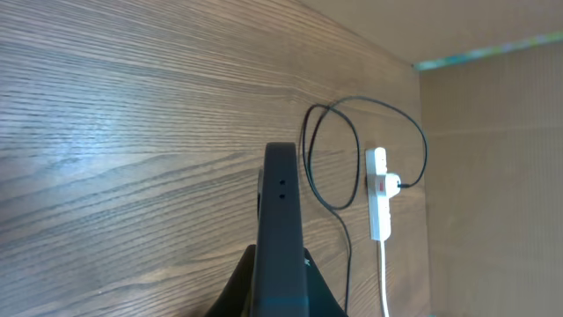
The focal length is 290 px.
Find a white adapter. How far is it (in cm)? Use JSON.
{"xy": [383, 180], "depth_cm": 60.6}
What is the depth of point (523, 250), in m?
0.775
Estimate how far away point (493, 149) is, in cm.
80.7
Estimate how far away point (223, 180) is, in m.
0.363
